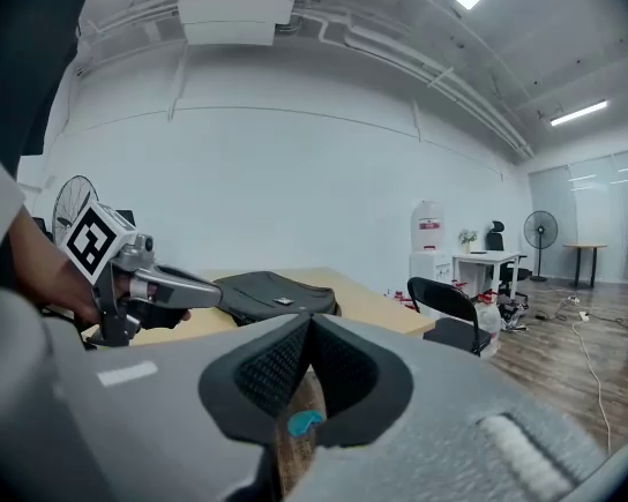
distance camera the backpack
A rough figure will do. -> 0.6 meters
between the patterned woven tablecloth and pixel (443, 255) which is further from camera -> No patterned woven tablecloth in view, so I can't say.
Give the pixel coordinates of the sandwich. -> I can't find the sandwich in this picture.
